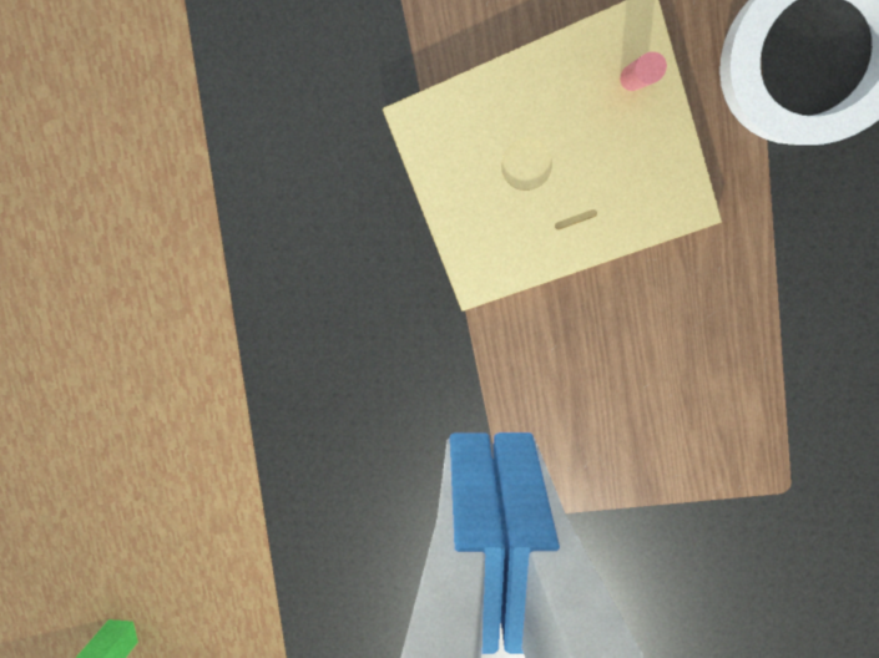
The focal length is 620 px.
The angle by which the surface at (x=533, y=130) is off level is 0°.
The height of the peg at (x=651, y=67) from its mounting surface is 6.8cm.
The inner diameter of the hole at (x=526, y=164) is 3.7cm.
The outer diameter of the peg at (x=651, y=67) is 1.7cm.
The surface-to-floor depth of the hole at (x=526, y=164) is 0.4cm.
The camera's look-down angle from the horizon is 70°.
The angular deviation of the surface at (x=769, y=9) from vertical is 90°.
